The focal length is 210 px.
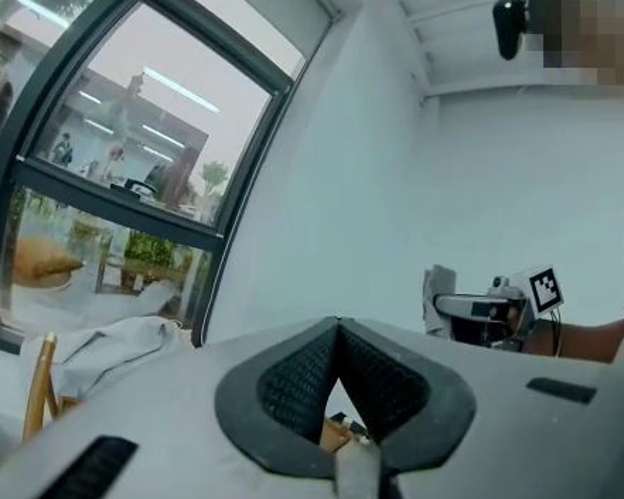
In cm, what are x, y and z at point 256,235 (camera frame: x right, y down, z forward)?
(-20.4, -5.0, 78.2)

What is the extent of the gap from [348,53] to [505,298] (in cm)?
117.5

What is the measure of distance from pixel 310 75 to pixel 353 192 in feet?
2.070

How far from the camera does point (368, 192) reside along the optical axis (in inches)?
41.83

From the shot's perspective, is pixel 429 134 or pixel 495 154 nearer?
pixel 495 154

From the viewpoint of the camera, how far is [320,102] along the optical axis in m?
0.743

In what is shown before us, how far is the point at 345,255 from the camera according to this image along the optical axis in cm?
101.6

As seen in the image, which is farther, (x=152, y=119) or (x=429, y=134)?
(x=429, y=134)

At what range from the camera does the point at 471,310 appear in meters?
0.243

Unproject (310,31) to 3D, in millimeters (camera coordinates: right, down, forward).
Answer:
(-37, -1174, 807)

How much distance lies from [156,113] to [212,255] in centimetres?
63.0

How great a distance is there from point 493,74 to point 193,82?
208.0cm

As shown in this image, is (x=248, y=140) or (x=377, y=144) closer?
(x=248, y=140)

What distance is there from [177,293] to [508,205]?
6.314ft

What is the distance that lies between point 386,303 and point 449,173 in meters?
1.016

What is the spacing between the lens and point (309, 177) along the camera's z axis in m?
0.788

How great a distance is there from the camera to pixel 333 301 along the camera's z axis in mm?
1011

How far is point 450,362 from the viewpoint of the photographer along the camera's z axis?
6.1 centimetres

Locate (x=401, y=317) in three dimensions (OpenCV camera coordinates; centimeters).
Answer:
(57.5, 46.1, 133.0)

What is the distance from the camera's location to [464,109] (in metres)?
1.224

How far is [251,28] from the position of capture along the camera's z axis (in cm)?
68.1
